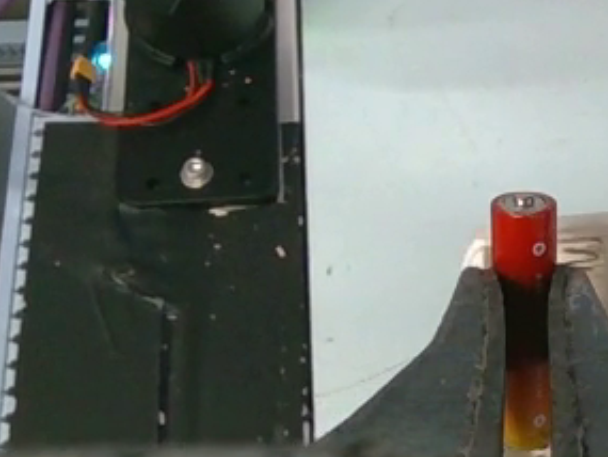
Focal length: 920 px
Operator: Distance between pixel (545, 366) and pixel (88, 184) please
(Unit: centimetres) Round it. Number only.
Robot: 38
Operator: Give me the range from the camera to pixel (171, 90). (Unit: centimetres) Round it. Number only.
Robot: 46
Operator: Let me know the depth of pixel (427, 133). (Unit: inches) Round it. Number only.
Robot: 18
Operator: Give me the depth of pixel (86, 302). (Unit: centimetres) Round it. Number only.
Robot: 43
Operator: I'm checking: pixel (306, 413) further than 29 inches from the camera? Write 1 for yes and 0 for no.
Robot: 0
